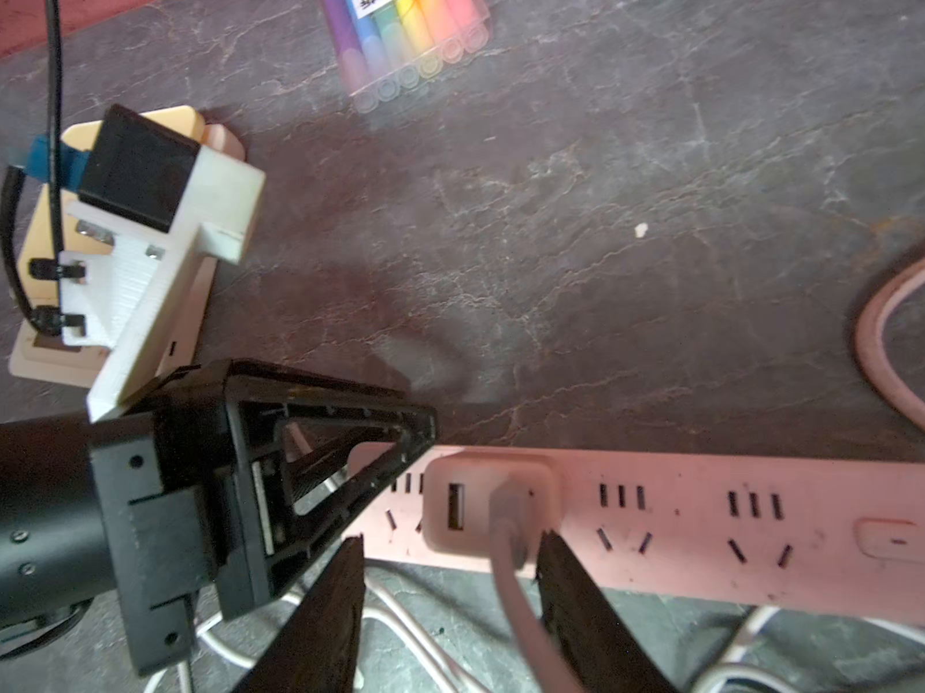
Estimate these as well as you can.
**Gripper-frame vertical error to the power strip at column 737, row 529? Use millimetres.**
23 mm down

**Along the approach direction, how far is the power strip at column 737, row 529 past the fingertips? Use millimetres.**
Approx. 28 mm

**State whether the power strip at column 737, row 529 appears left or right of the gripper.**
Right

